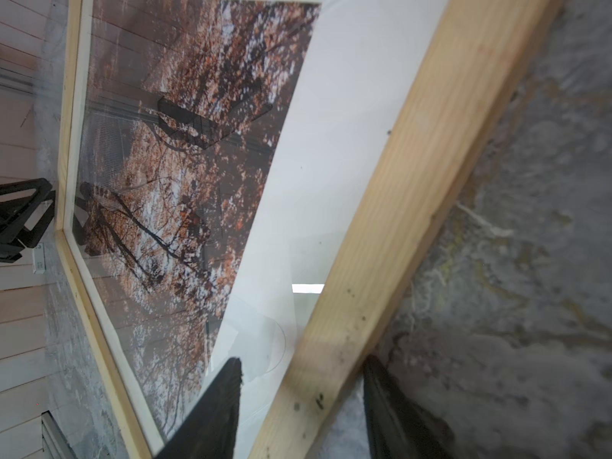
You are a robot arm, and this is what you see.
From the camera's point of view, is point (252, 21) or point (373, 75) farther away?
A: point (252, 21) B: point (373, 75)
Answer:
A: point (252, 21)
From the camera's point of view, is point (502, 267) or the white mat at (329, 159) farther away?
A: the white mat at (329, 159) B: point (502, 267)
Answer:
A: the white mat at (329, 159)
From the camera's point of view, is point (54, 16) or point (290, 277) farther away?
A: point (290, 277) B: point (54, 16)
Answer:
B: point (54, 16)
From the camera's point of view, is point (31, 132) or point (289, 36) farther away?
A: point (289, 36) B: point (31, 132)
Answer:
B: point (31, 132)
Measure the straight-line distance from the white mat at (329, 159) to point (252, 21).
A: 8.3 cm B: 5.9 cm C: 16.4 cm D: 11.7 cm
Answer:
A: 8.3 cm
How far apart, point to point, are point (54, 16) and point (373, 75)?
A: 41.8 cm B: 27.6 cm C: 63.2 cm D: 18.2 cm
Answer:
C: 63.2 cm
